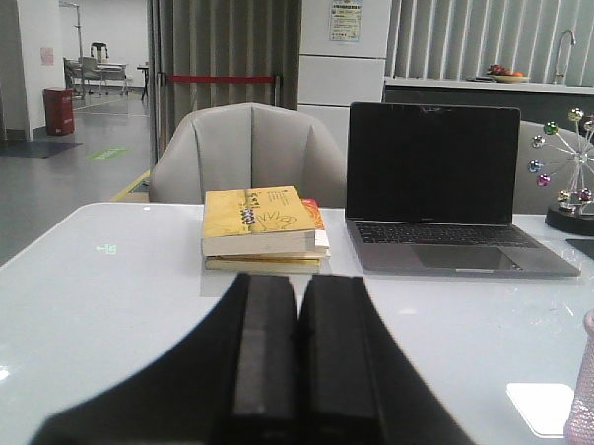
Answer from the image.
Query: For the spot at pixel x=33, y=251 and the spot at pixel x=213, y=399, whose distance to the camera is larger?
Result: spot at pixel x=33, y=251
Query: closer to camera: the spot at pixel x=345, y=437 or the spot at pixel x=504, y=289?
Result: spot at pixel x=345, y=437
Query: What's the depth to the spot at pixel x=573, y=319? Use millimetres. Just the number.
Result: 568
